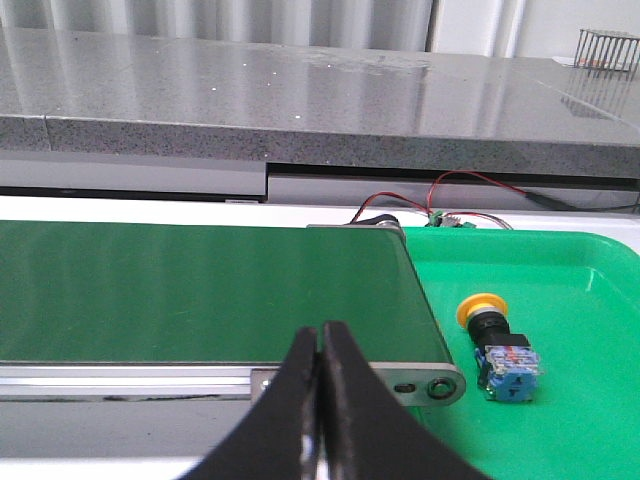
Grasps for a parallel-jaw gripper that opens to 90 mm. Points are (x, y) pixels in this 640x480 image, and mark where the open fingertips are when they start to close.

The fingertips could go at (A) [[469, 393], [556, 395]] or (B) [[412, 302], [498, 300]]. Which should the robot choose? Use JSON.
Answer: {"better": "A", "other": "misses"}

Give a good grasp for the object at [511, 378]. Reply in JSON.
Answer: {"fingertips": [[492, 400], [513, 324]]}

